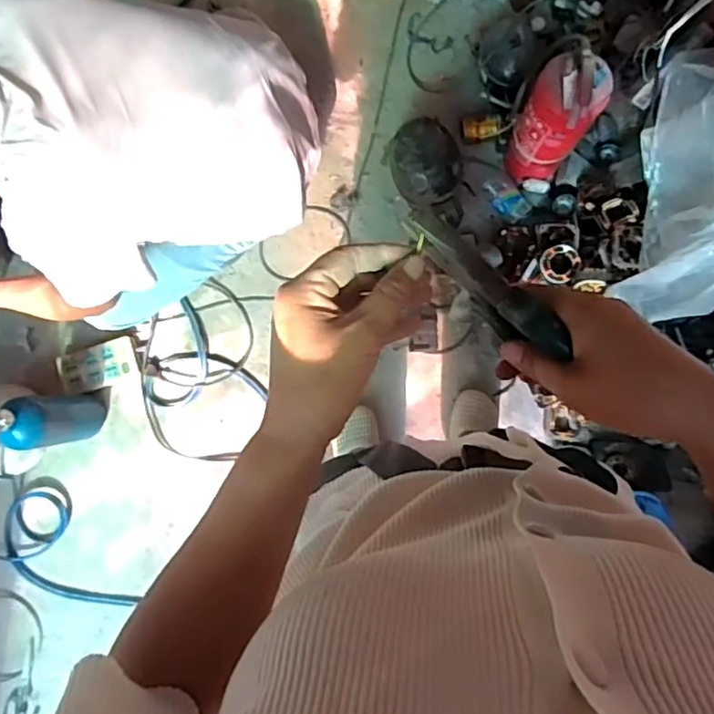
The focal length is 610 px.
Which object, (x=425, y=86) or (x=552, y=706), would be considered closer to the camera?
(x=552, y=706)

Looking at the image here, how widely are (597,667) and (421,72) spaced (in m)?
1.424

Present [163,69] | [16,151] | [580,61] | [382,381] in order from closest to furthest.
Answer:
[16,151]
[163,69]
[580,61]
[382,381]

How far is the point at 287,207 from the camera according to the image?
108.5 cm

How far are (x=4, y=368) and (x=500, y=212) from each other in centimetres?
121.4

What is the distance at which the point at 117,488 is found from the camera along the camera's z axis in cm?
142.1

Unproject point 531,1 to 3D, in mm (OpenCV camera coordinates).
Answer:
(406, -833, 1374)

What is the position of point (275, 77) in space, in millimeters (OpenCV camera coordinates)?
(-142, -488, 1019)

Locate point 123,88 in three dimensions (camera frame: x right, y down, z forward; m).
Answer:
(-0.314, -0.361, 0.783)

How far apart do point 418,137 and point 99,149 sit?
2.299 ft

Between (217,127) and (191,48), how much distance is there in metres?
0.115

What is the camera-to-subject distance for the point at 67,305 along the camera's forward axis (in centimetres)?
105.0

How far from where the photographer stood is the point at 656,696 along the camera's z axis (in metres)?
0.231

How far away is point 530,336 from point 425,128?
3.344ft

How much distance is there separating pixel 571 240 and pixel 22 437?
1190 mm

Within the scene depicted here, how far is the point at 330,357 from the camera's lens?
329mm

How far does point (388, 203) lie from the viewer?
4.654ft

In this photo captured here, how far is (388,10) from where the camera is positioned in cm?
143.3

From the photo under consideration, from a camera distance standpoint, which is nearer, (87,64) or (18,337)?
(87,64)

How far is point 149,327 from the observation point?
1410 mm

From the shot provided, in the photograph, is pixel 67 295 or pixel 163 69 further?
pixel 67 295

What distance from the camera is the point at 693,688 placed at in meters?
0.237

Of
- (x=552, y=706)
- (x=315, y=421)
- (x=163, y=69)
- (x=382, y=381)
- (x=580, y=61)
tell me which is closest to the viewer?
(x=552, y=706)
